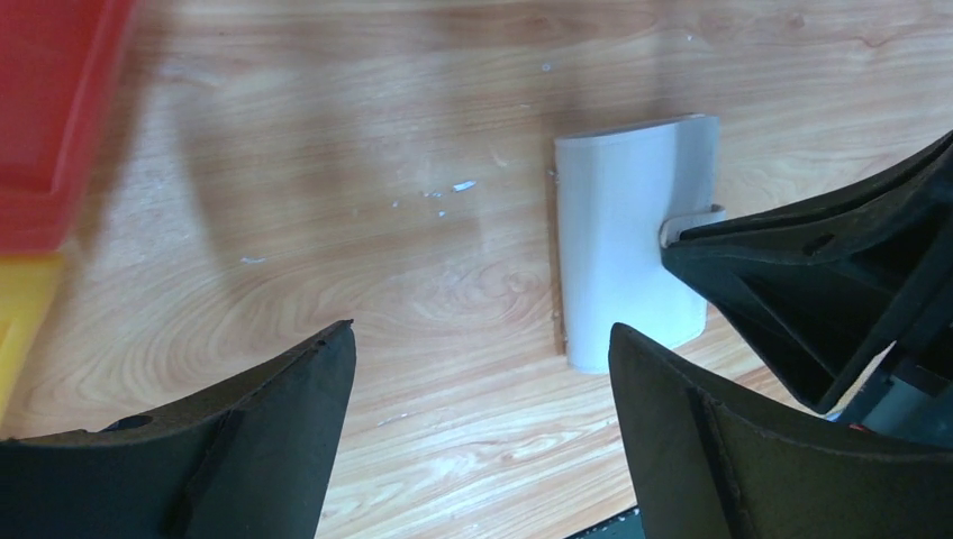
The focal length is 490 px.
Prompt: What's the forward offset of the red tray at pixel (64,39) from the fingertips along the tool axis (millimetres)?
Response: About 21 mm, forward only.

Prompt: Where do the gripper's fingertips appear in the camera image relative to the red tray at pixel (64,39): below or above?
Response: In the camera image, the gripper's fingertips are below the red tray at pixel (64,39).

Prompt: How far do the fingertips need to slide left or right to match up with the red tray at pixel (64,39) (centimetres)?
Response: I'd say 8.7 cm left.

